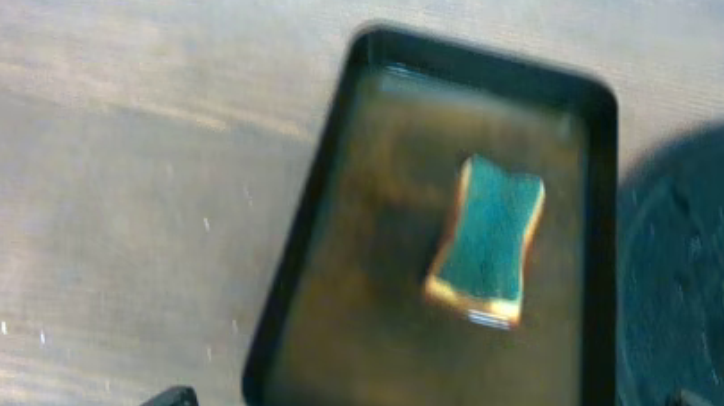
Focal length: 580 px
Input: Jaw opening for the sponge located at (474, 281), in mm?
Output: 47
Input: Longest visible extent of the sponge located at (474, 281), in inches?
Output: 3.6
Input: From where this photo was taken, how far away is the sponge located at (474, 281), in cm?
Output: 32.4
